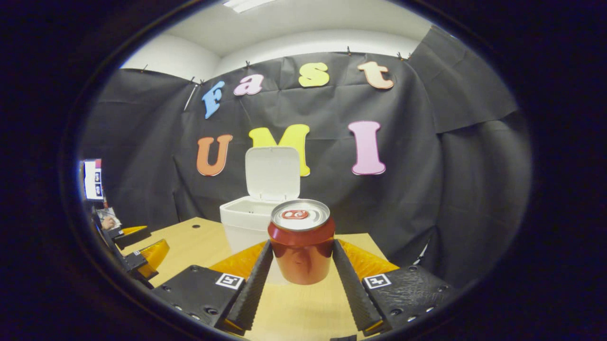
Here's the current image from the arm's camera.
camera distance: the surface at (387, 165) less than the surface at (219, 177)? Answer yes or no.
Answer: yes
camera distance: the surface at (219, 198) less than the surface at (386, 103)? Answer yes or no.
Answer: no
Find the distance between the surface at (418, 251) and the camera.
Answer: 24.8 inches
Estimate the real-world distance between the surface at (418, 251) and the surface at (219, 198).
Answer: 52.4 inches
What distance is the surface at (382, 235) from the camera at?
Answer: 27.7 inches
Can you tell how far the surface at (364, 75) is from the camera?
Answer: 26.7 inches
